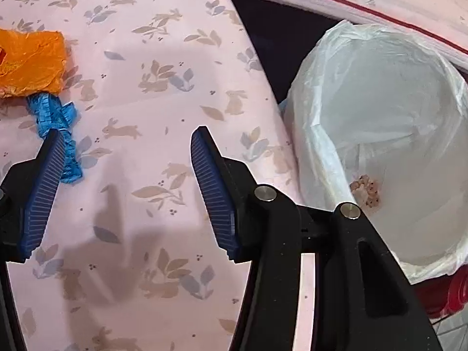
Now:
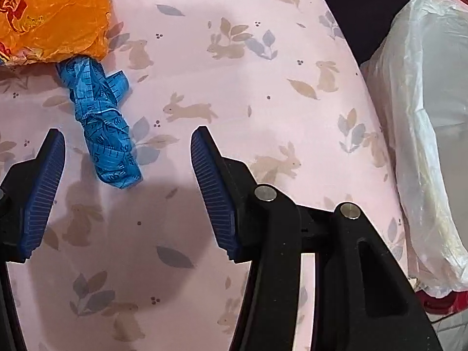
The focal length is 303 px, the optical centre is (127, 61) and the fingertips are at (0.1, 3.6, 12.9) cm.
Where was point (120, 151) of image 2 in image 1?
[67, 158]
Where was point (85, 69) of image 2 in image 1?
[45, 101]
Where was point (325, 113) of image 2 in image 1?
[229, 131]
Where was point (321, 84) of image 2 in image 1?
[229, 108]
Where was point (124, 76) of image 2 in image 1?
[74, 106]
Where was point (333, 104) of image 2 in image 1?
[238, 124]
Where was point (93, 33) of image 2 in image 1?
[51, 75]
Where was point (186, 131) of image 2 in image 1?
[118, 145]
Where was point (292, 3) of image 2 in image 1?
[214, 44]
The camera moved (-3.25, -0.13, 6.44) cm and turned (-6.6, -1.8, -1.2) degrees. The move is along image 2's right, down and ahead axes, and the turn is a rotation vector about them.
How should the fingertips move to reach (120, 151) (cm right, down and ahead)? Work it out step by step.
Same point in image 1: (67, 158)
Lens distortion: too large to triangulate
Estimated depth: about 13.5 cm
Right of the camera = (x - centre x) * depth / focal length = (120 - 127) * 13.5 / 303 = -0.3 cm
Down from the camera = (y - centre y) * depth / focal length = (151 - 61) * 13.5 / 303 = 4.0 cm
Offset = (right, down, depth) - fingertips = (-0.3, 4.0, 13.5) - (0.1, 3.6, 12.9) = (-0.4, 0.4, 0.6) cm
Between the fingers? yes
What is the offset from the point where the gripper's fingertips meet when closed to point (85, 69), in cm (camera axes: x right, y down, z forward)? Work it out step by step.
Same point in image 1: (45, 101)
Lens distortion: too large to triangulate
Estimated depth: about 16.0 cm
Right of the camera = (x - centre x) * depth / focal length = (85 - 127) * 16.0 / 303 = -2.2 cm
Down from the camera = (y - centre y) * depth / focal length = (69 - 61) * 16.0 / 303 = 0.4 cm
Offset = (right, down, depth) - fingertips = (-2.2, 0.4, 16.0) - (0.1, 3.6, 12.9) = (-2.3, -3.2, 3.1) cm
Between the fingers? no
